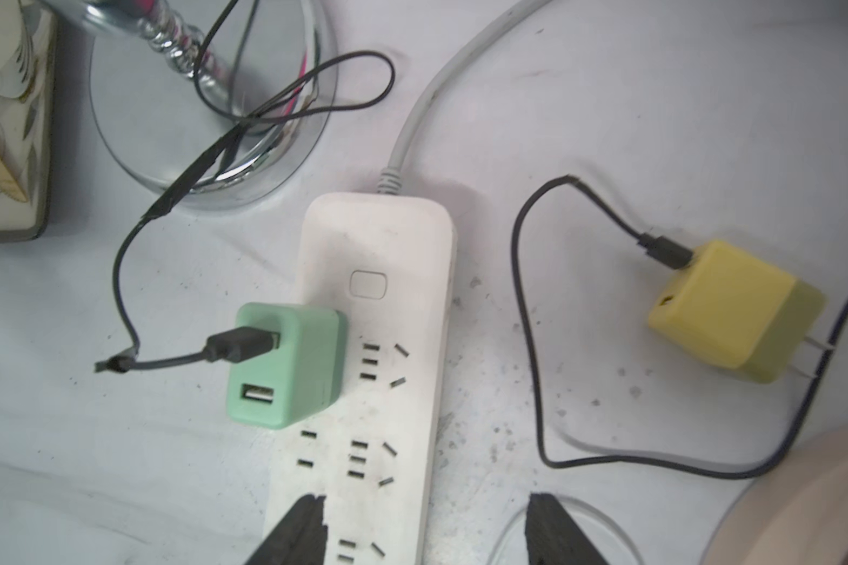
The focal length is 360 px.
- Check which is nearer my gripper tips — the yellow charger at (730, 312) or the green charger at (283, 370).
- It's the green charger that's closer.
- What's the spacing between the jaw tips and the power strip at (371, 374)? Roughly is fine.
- About 8cm straight-line.
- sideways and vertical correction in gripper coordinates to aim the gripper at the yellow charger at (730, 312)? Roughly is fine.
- Shift 12cm to the right and 2cm up.
